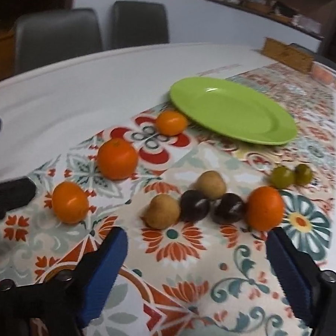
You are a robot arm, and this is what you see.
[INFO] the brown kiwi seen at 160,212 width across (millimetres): 26
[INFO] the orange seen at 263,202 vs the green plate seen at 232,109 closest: orange
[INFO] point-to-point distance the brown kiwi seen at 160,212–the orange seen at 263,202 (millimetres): 86
